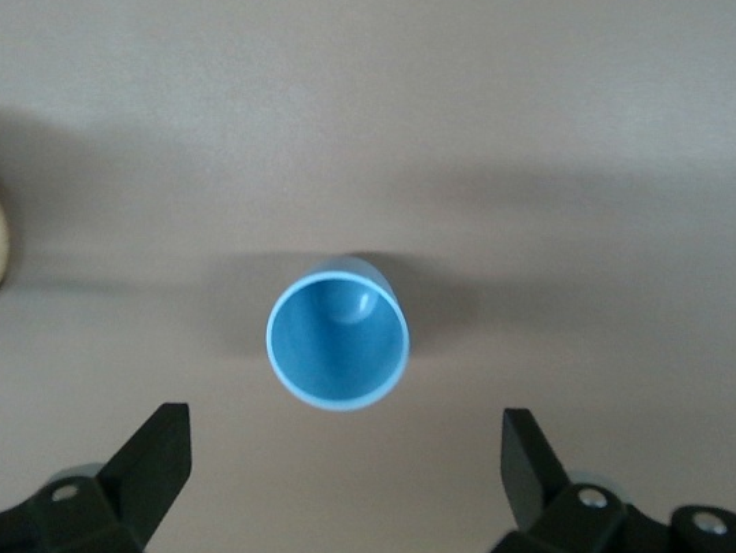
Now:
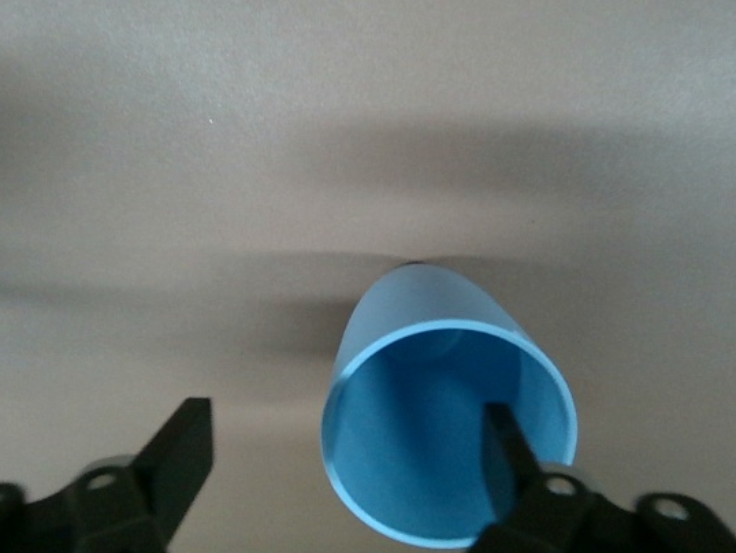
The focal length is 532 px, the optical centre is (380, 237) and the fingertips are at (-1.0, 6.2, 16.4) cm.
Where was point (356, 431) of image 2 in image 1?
[294, 348]
